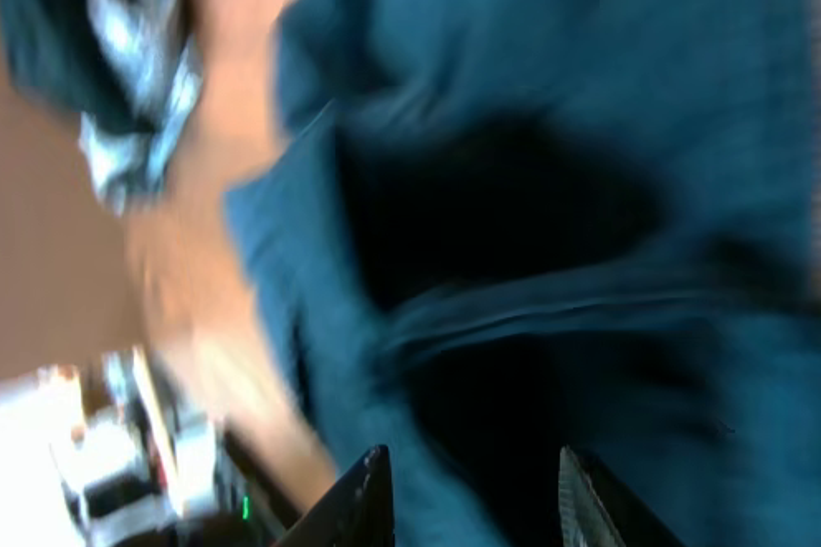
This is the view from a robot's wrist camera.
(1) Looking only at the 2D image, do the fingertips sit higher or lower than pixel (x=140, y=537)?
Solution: higher
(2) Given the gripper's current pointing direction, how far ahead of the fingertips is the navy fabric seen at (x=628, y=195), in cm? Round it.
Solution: 8
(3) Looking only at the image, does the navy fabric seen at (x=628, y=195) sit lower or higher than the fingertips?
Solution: higher
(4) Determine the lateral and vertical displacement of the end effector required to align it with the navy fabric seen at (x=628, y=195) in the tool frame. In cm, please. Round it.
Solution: right 4 / up 3
